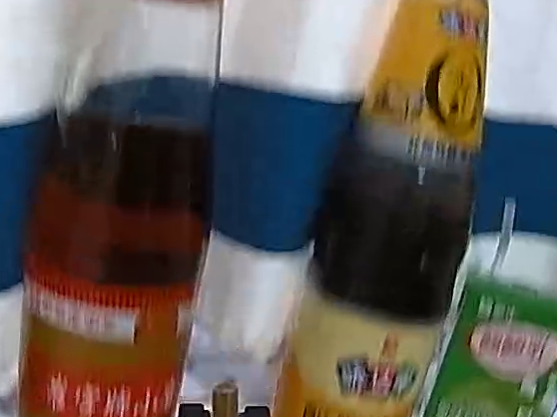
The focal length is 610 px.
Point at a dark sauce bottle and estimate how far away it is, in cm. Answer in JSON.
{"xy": [378, 247], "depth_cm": 21.4}
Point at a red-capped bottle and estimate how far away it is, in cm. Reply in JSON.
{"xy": [119, 247], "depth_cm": 19.1}
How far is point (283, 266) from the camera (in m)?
0.24
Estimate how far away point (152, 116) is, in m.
0.19
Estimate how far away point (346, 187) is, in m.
0.22
